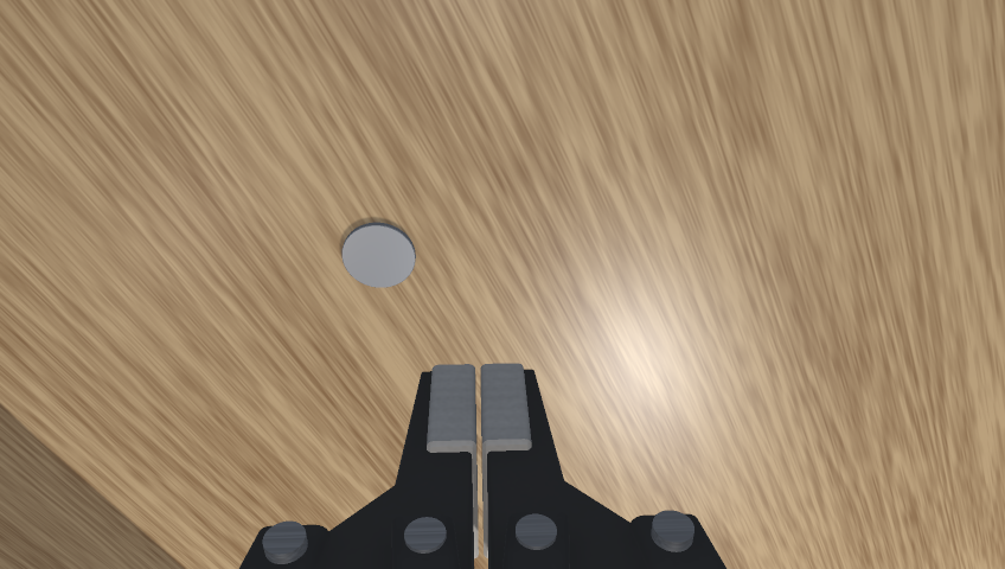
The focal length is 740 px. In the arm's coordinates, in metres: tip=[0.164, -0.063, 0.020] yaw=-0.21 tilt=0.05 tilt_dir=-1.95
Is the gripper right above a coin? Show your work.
Coin: at (378, 255)
Where the gripper would land: (477, 147)
Error right in the picture: about -0.031 m
Error up in the picture: about -0.034 m
Picture right, in the arm's axes = (cos(yaw), sin(yaw)) = (cos(-0.21), sin(-0.21)) = (0.978, -0.208)
Picture up, in the arm's axes = (-sin(yaw), cos(yaw)) = (0.208, 0.978)
Move = error right * picture right + error up * picture up = -0.031 * (0.978, -0.208) + (-0.034) * (0.208, 0.978) = (-0.037, -0.027) m
New position = tip + move = (0.164, -0.063) + (-0.037, -0.027) = (0.127, -0.090) m
Distance to move = sqrt((-0.037)^2 + (-0.027)^2) = 0.046 m
Lined up (within 0.02 m)? 0.046 >= 0.02, so no
